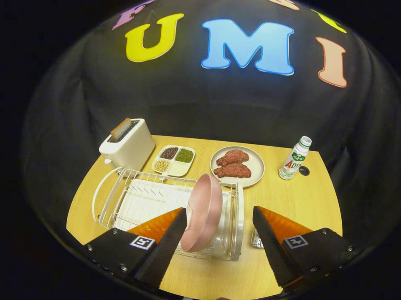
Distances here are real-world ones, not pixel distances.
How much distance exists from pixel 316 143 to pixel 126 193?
3.011ft

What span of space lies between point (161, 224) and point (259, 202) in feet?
1.216

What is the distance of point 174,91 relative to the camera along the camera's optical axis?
1.793ft

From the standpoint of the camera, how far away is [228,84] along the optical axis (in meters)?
0.468

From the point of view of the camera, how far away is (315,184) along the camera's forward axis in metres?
0.381

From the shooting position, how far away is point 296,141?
0.555 metres

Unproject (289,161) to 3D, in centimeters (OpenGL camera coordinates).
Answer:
(28.8, -4.3, -37.7)

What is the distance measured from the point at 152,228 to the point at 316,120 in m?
0.700

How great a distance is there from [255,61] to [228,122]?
0.330 m

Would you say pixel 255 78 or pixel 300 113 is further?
pixel 300 113

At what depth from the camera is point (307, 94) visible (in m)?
0.377

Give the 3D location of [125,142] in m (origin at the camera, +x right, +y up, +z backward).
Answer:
(-0.270, 0.030, -0.438)

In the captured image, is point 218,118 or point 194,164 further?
point 218,118

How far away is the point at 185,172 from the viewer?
489mm

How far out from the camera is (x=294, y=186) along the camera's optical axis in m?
0.399

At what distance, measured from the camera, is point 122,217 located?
1.175ft

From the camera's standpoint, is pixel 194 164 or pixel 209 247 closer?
pixel 209 247
